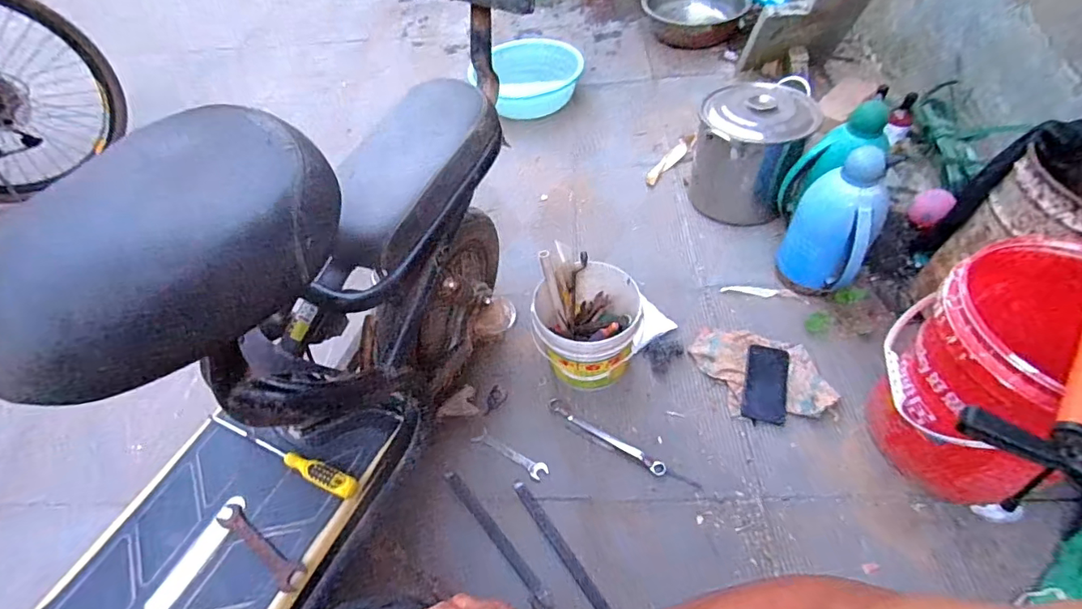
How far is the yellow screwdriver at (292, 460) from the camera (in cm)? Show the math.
Opposite edges: (211, 417), (358, 491)
Actual size across the view ≈ 21.4 cm
Size in the image = √((358 − 211)² + (491 − 417)²) = 165 px
Focal length ≈ 500 px
Distance = focal length × actual size ÷ size in the image = 500 × 21.4 ÷ 165 = 64.8 cm
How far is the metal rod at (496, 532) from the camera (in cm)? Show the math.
Opposite edges: (451, 472), (547, 608)
Actual size across the view ≈ 28.2 cm
Size in the image = √((547 − 451)² + (608 − 472)²) = 166 px
Distance = focal length × actual size ÷ size in the image = 500 × 28.2 ÷ 166 = 84.9 cm
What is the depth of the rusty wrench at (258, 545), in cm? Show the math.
Opposite edges: (222, 508), (300, 587)
Actual size across the view ≈ 13.4 cm
Size in the image = √((300 − 222)² + (587 − 508)²) = 111 px
Distance = focal length × actual size ÷ size in the image = 500 × 13.4 ÷ 111 = 60.4 cm
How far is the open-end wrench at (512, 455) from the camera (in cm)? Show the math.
Opposite edges: (480, 434), (546, 476)
Actual size across the view ≈ 14.7 cm
Size in the image = √((546 − 480)² + (476 − 434)²) = 78 px
Distance = focal length × actual size ÷ size in the image = 500 × 14.7 ÷ 78 = 94.2 cm
